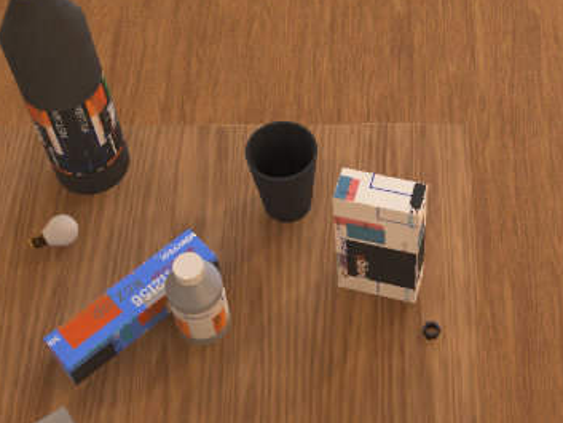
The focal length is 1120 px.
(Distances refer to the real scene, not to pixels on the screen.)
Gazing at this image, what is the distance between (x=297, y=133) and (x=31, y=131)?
346mm

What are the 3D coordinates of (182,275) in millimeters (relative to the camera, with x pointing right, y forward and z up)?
(-95, 1075, -61)

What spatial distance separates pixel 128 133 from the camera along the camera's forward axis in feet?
4.329

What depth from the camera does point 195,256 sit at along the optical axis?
1.085m

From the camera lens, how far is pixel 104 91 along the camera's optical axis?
1178mm

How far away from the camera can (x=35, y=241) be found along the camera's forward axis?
4.001 ft

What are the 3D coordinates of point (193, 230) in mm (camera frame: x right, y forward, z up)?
(-97, 1240, -21)

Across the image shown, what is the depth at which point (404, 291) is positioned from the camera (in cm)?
115.5

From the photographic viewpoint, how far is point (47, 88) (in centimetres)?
111.4

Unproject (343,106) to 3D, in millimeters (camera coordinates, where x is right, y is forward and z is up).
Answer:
(134, 2411, 227)

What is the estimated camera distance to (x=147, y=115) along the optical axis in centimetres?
243.8

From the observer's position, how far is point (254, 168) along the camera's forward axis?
45.52 inches

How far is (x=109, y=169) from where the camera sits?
4.113 feet
